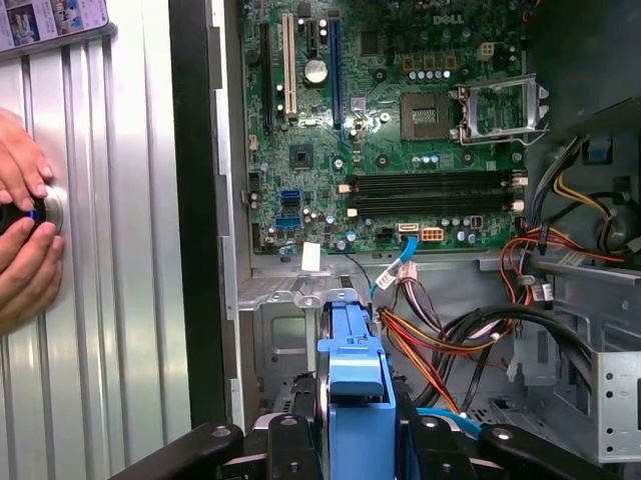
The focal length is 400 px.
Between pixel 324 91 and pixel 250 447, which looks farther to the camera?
pixel 324 91

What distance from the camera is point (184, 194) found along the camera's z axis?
0.20 metres

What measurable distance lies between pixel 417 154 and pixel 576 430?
9.74 inches

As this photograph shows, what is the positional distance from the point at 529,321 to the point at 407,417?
210 millimetres

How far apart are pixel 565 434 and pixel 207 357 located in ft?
0.92

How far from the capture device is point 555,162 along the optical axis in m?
0.34

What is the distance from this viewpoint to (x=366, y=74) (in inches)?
13.67

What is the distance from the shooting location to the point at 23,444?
386mm

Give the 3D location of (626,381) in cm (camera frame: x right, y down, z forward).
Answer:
(16.4, 7.3, 20.9)

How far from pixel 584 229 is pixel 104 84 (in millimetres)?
466

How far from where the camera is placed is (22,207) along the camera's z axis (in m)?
0.34

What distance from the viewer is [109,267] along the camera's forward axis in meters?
0.38

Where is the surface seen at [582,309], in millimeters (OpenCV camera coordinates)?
(183, 45, 274)

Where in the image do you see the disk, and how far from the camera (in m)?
[357,370], 0.132 m

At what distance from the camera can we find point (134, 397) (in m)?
0.38

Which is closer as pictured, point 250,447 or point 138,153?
point 250,447

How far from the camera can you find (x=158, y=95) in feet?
1.22
